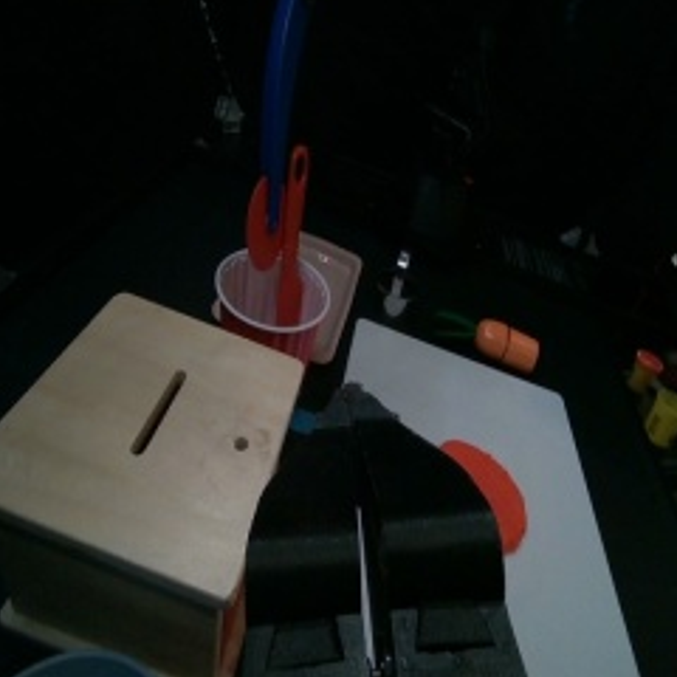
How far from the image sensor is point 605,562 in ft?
1.354

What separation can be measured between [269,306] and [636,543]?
1.337 feet

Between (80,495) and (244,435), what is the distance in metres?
0.091

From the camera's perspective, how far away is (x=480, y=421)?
1.632ft

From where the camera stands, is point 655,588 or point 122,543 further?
point 655,588

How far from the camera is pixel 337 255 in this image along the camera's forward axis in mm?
637

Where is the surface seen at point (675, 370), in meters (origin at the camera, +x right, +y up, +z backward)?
(0.772, -0.056, -1.001)

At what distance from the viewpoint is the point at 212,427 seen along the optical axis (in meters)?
0.275

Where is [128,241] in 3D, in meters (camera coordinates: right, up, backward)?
(-0.268, 0.093, -0.564)

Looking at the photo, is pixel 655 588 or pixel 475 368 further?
pixel 475 368

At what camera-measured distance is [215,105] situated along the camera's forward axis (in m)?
0.849

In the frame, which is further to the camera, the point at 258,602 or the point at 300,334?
the point at 300,334

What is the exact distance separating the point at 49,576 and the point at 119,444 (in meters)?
0.070

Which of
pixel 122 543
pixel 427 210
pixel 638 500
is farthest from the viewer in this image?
pixel 427 210

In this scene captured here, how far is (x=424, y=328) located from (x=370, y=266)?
4.60 inches

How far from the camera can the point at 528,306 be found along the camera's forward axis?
68.7 cm

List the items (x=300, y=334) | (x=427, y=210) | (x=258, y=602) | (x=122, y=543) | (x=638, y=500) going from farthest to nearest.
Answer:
(x=427, y=210), (x=638, y=500), (x=300, y=334), (x=122, y=543), (x=258, y=602)

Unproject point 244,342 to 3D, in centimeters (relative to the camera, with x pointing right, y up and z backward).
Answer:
(-6.9, -0.2, -32.5)

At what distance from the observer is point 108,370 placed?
0.289m

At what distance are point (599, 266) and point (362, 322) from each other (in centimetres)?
60.1

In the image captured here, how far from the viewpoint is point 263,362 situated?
1.039 ft

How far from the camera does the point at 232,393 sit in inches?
11.59

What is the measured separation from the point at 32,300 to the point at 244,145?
0.459 meters
